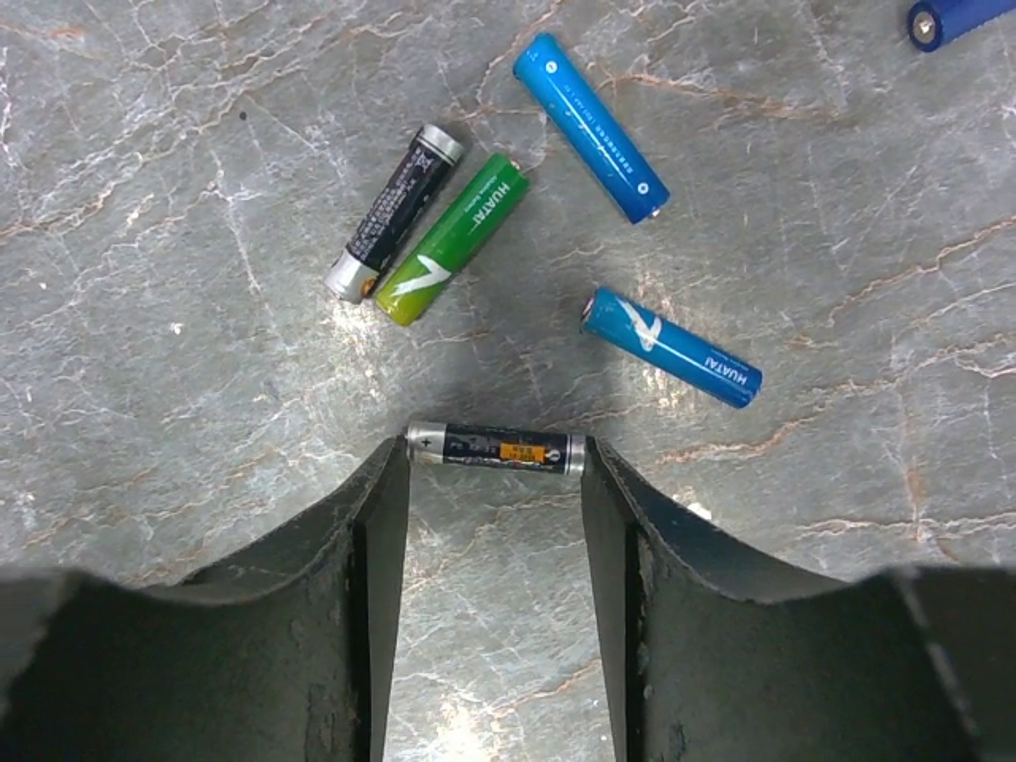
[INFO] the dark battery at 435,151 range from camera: 13.0 centimetres
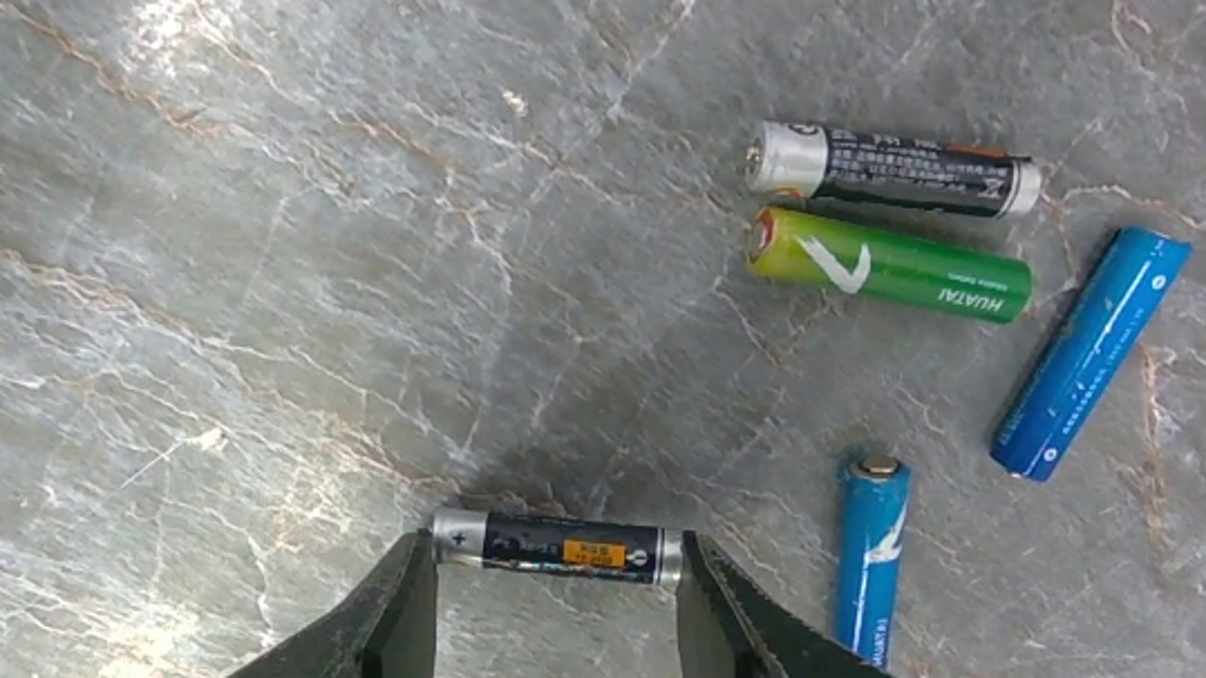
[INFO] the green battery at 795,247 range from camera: 12.8 centimetres
